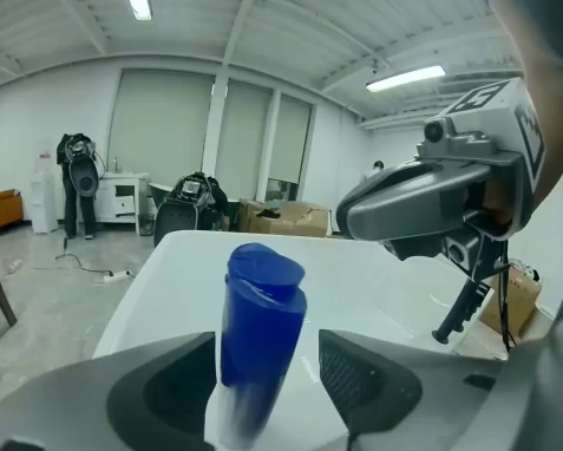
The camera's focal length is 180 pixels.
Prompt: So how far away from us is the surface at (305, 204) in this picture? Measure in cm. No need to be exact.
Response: Its depth is about 240 cm.

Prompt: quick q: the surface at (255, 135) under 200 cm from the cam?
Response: nope

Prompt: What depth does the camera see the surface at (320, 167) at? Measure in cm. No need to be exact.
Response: Looks like 378 cm.

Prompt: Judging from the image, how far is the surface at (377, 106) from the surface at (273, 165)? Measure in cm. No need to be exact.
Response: That's roughly 267 cm.

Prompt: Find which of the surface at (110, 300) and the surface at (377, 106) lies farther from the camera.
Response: The surface at (377, 106), by depth.

